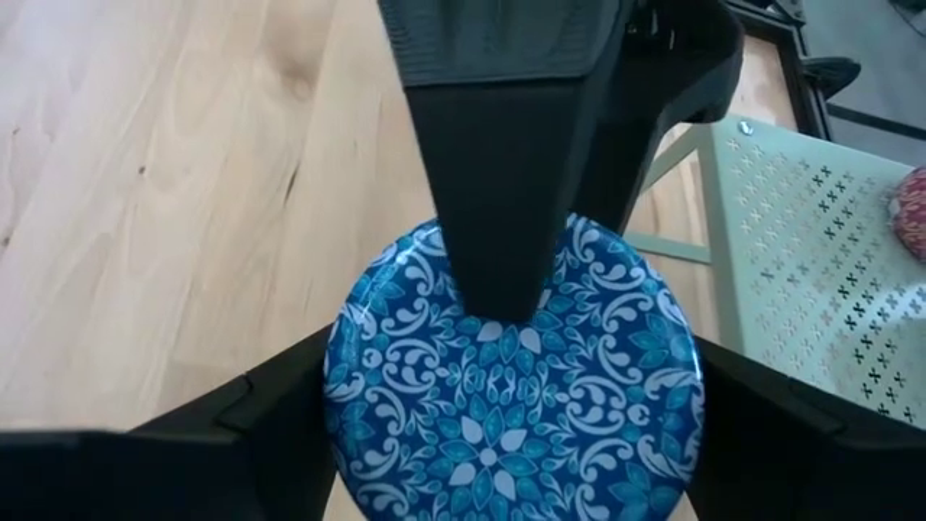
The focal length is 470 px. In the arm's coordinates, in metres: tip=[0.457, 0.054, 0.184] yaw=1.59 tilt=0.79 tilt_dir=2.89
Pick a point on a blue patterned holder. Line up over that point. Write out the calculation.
Blue patterned holder: pixel (499, 421)
Where the gripper would land: (506, 337)
Error right in the picture ≈ -0.011 m
Error up in the picture ≈ -0.020 m
Picture right, in the arm's axes = (cos(yaw), sin(yaw)) = (cos(1.59), sin(1.59)) = (-0.019, 1.000)
Picture up, in the arm's axes = (-sin(yaw), cos(yaw)) = (-1.000, -0.019)
Move = error right · picture right + error up · picture up = -0.011 · (-0.019, 1.000) + (-0.020) · (-1.000, -0.019) = (0.020, -0.011) m
Goal = tip + move = (0.457, 0.054) + (0.020, -0.011) = (0.477, 0.043) m
Distance to move = √(0.020² + (-0.011)²) = 0.023 m
Already lined up (within 0.02 m)? 0.023 ≥ 0.02, so no
